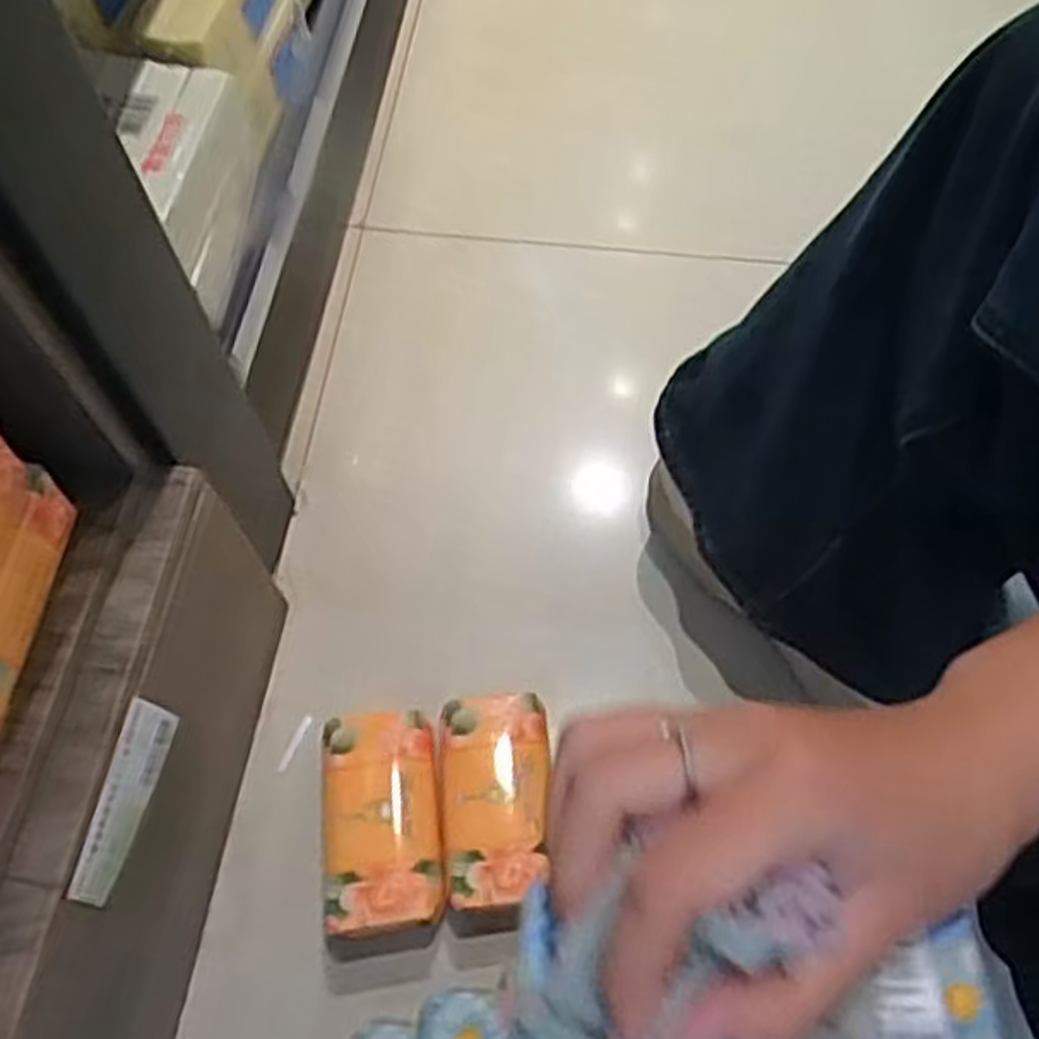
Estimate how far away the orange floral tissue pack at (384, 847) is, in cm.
61.9
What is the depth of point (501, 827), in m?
0.60
